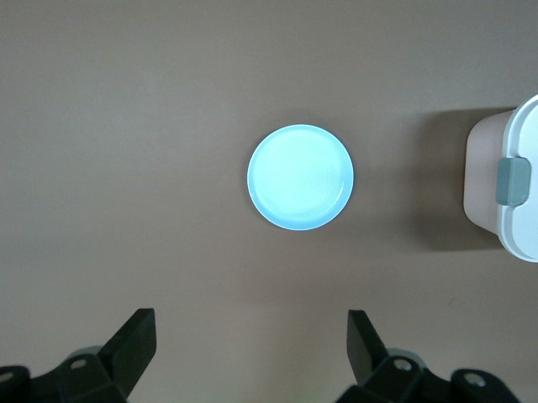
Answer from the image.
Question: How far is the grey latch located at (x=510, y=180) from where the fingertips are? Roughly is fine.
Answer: 433 millimetres.

